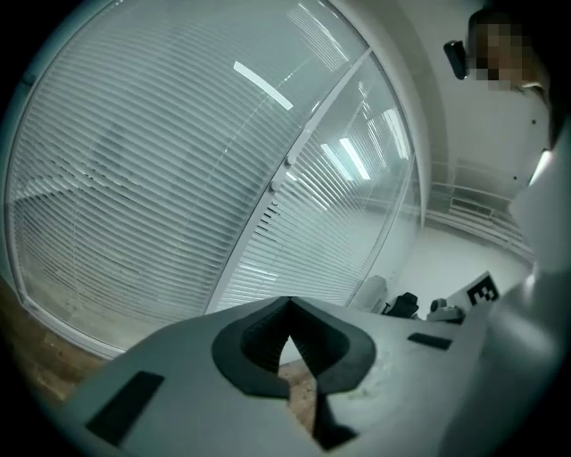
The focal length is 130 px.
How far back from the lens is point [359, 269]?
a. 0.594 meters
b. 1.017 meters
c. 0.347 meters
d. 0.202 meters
b
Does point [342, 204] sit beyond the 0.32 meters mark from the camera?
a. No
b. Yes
b
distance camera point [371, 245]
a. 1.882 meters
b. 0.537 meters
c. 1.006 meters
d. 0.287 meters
c
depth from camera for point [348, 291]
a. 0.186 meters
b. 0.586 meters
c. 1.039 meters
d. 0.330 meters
c
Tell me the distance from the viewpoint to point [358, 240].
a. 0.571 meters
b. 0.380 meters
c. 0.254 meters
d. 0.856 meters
d
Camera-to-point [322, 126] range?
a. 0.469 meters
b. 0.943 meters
a
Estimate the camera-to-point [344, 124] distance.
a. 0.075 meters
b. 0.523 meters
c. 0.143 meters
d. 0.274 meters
b
